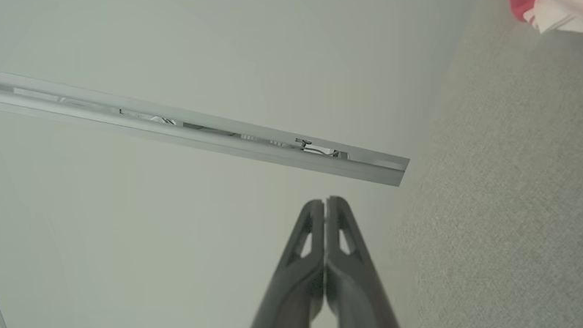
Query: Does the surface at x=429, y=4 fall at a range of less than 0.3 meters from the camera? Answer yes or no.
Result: no
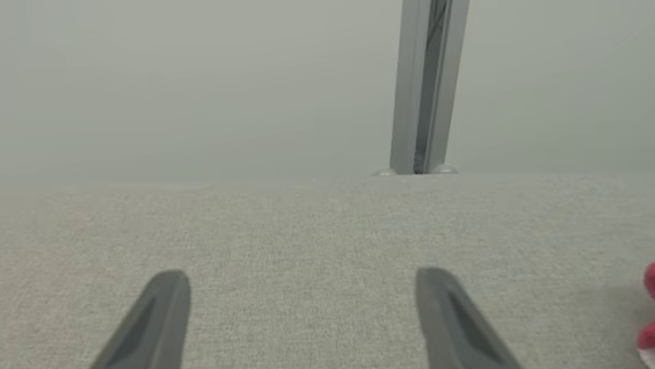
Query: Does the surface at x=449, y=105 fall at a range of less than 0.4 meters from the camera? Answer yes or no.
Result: no
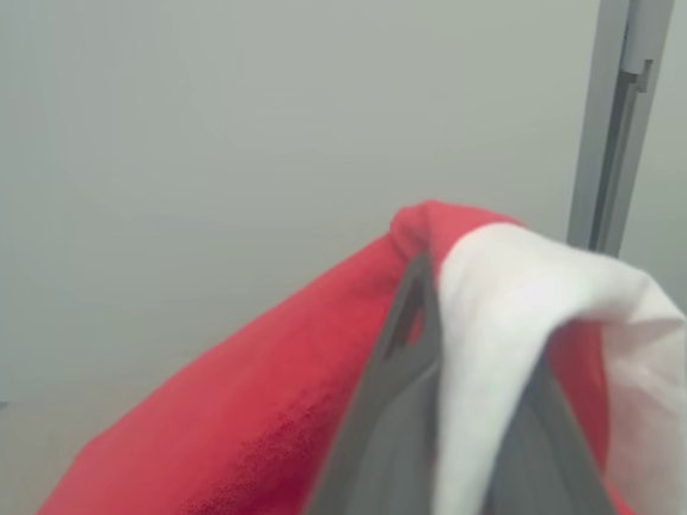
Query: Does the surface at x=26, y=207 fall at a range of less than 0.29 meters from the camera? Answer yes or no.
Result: no
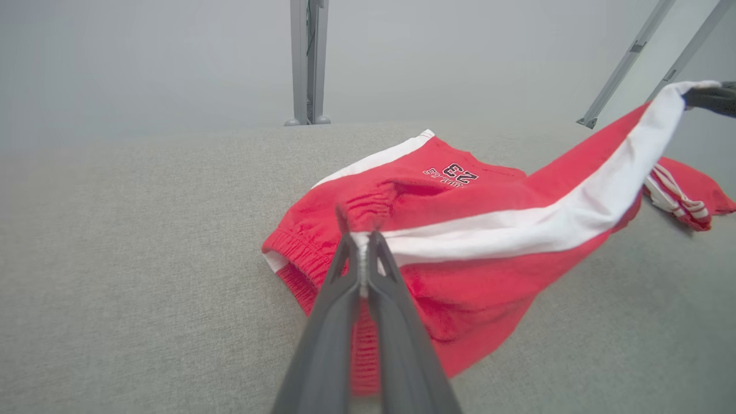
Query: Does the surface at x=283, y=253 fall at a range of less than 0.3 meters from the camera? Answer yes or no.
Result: yes
